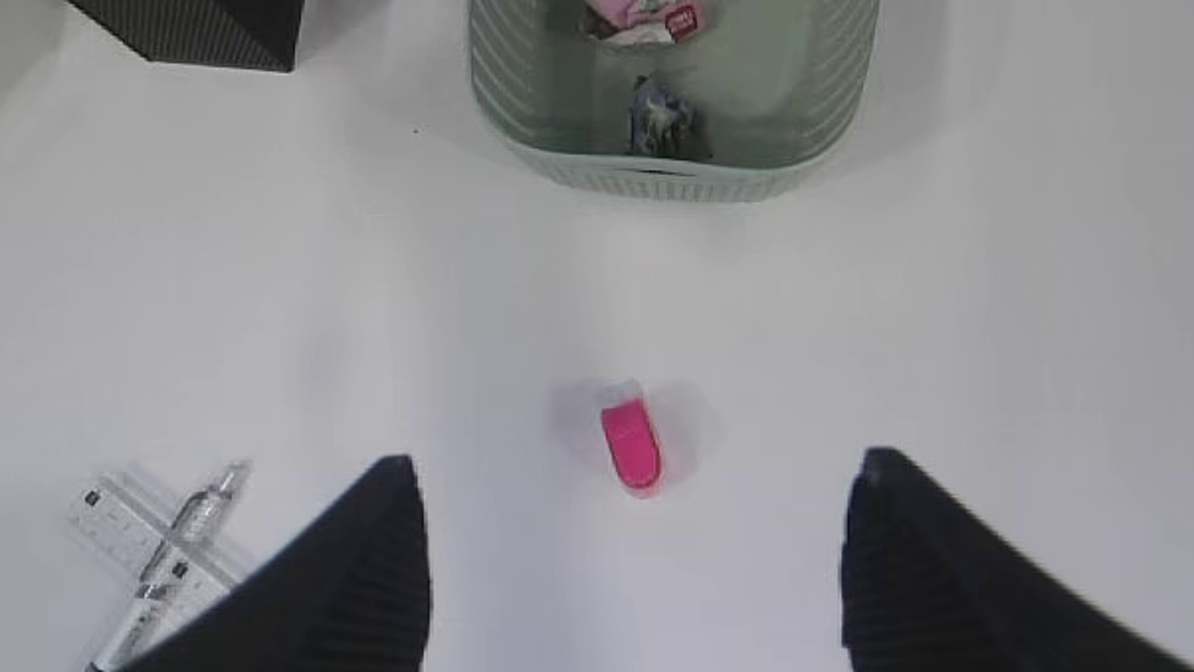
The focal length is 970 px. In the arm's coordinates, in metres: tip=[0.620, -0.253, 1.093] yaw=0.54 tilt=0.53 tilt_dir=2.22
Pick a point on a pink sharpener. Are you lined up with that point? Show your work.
Pink sharpener: at (626, 423)
Where the gripper would land: (660, 401)
Offset right in the picture ≈ -0.014 m
Offset up in the picture ≈ -0.008 m
Picture right, in the arm's axes = (cos(yaw), sin(yaw)) = (cos(0.54), sin(0.54)) = (0.858, 0.514)
Picture up, in the arm's axes = (-sin(yaw), cos(yaw)) = (-0.514, 0.858)
Move = offset right * picture right + offset up * picture up = -0.014 * (0.858, 0.514) + (-0.008) * (-0.514, 0.858) = (-0.008, -0.014) m
Goal = tip + move = (0.620, -0.253) + (-0.008, -0.014) = (0.612, -0.267) m
Length of the move = sqrt((-0.008)^2 + (-0.014)^2) = 0.016 m
Lined up (within 0.02 m)? 0.016 < 0.02, so yes
